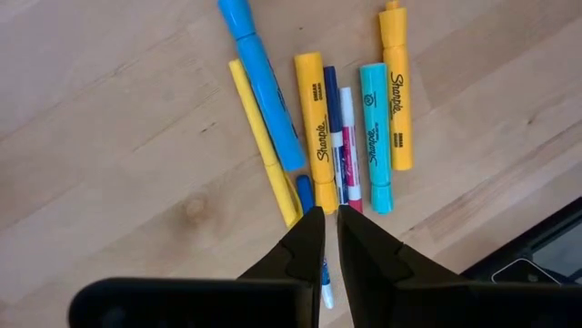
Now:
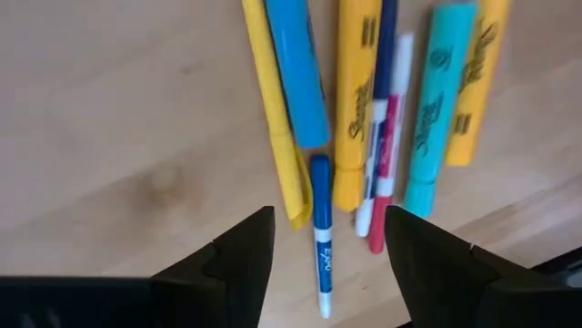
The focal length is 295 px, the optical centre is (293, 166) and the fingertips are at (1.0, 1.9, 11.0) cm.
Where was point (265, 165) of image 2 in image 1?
[264, 187]
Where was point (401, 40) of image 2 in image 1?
[341, 91]
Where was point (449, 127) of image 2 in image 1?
[389, 143]
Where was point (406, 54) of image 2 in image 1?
[348, 100]
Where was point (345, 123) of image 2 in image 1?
[314, 150]
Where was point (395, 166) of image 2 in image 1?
[357, 176]
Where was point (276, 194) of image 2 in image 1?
[275, 207]
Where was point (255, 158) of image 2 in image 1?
[256, 183]
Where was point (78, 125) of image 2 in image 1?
[136, 175]
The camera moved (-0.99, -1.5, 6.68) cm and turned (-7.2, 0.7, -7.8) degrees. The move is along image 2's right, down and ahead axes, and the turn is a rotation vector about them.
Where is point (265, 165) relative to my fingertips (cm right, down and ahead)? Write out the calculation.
Same point in image 1: (264, 187)
Lens distortion: small
With the camera's turn undone = (264, 187) rotated by (7.2, -0.7, 7.8) degrees = (260, 146)
Shift in y = 146 − 165 = -19 px
Pixels from centre = 146 − 166 = -20 px
Depth = (focal length × move down − pixels from centre × move ahead) ÷ shift = (295 × (-1.5) − (-20) × 6.68) ÷ (-19) = (-442.5 − (-133.6)) ÷ (-19) = -308.9 ÷ (-19) = 16.3 cm
Right of the camera = (x − centre x) × depth ÷ focal length = (265 − 293) × 16.3 ÷ 295 = -1.5 cm
Down from the camera = (y − centre y) × depth ÷ focal length = (165 − 166) × 16.3 ÷ 295 = -0.1 cm
From the fingertips = (right, down, depth) − fingertips = (-1.5, -0.1, 16.3) − (1.0, 1.9, 11.0) = (-2.5, -2.0, 5.3) cm
Is that point where the fingertips would close? no
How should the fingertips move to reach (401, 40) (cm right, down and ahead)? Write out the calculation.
Same point in image 1: (341, 91)
Lens distortion: small
With the camera's turn undone = (341, 91) rotated by (7.2, -0.7, 7.8) degrees = (352, 58)
Shift in x = 352 − 401 = -49 px
Pixels from centre = 352 − 293 = 59 px
Depth = (focal length × move right − pixels from centre × move ahead) ÷ shift = (295 × (-0.99) − 59 × 6.68) ÷ (-49) = (-292.05 − 394.12) ÷ (-49) = -686.17 ÷ (-49) = 14.0 cm
Right of the camera = (x − centre x) × depth ÷ focal length = (401 − 293) × 14.0 ÷ 295 = 5.1 cm
Down from the camera = (y − centre y) × depth ÷ focal length = (40 − 166) × 14.0 ÷ 295 = -6.0 cm
From the fingertips = (right, down, depth) − fingertips = (5.1, -6.0, 14.0) − (1.0, 1.9, 11.0) = (4.1, -7.9, 3.0) cm
Is that point where the fingertips would close? no
